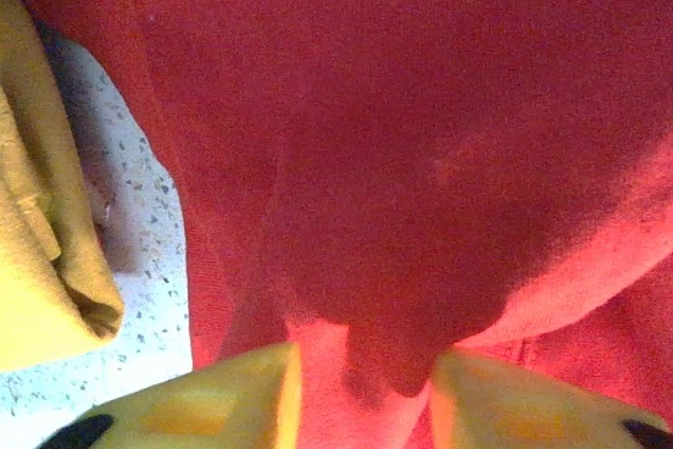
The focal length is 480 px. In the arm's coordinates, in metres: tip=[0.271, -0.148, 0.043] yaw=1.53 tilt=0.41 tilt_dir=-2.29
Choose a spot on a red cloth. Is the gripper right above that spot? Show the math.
Red cloth: at (438, 126)
Where the gripper would land: (368, 364)
Error right in the picture ~ 0.010 m
Error up in the picture ~ 0.046 m
Picture right, in the arm's axes = (cos(yaw), sin(yaw)) = (cos(1.53), sin(1.53)) = (0.041, 0.999)
Picture up, in the arm's axes = (-sin(yaw), cos(yaw)) = (-0.999, 0.041)
Move = error right * picture right + error up * picture up = 0.010 * (0.041, 0.999) + 0.046 * (-0.999, 0.041) = (-0.046, 0.012) m
Target = tip + move = (0.271, -0.148) + (-0.046, 0.012) = (0.225, -0.136) m
Distance to move = sqrt((-0.046)**2 + 0.012**2) = 0.048 m
Lined up (within 0.02 m)? 0.048 >= 0.02, so no
